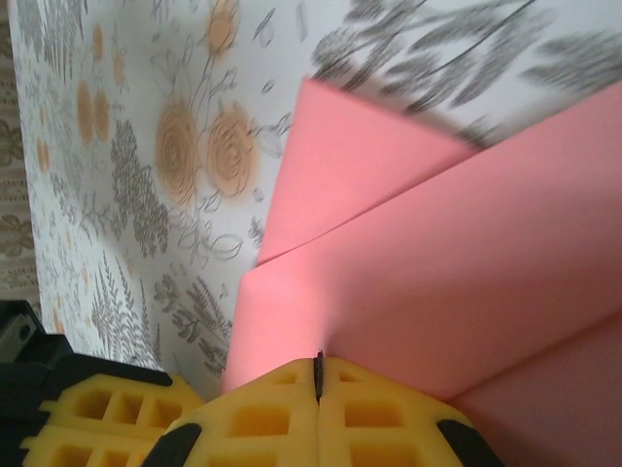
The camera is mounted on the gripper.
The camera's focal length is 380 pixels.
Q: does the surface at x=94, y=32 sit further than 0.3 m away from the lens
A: no
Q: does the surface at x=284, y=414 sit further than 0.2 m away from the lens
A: no
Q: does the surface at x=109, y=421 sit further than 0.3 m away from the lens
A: no
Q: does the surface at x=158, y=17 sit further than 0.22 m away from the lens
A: no
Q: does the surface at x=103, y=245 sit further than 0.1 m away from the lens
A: yes
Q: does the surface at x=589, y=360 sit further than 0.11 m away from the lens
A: no
